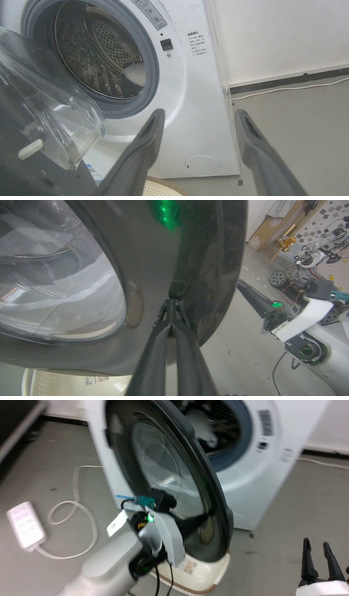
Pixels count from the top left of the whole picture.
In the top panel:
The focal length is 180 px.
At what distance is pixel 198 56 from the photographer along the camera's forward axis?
35.4 centimetres

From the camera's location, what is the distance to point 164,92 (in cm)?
44.6

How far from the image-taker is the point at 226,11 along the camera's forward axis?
2.548ft

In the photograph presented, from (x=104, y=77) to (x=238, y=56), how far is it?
2.058 ft

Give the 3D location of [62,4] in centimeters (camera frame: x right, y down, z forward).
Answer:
(-25.7, -21.5, 42.9)

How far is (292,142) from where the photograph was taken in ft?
1.982

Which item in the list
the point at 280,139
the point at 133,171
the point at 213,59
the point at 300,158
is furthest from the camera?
the point at 280,139

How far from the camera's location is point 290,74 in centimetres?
85.3

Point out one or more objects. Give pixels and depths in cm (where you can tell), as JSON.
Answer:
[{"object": "drum", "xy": [99, 55]}, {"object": "grey gasket", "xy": [149, 59], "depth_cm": 40.1}, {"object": "domed glass bowl", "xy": [38, 120]}]

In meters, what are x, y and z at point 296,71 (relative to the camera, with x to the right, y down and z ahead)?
(0.626, -0.138, 0.839)

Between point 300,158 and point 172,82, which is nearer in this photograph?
point 172,82

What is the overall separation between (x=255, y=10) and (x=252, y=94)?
0.418 m

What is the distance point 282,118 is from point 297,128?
3.14 inches

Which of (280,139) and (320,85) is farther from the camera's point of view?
(320,85)

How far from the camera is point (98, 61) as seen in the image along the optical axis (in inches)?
26.38

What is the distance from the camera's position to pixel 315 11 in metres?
0.690

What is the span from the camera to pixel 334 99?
690 millimetres

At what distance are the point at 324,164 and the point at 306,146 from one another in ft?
0.279
